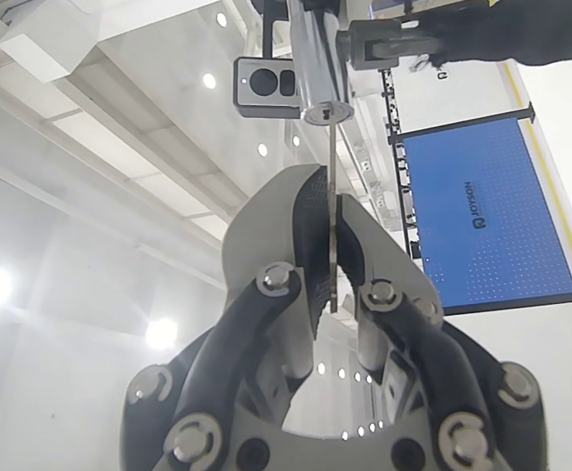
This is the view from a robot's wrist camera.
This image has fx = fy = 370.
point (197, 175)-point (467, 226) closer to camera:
point (467, 226)
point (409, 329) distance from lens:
0.08 meters
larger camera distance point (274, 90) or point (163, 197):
point (163, 197)
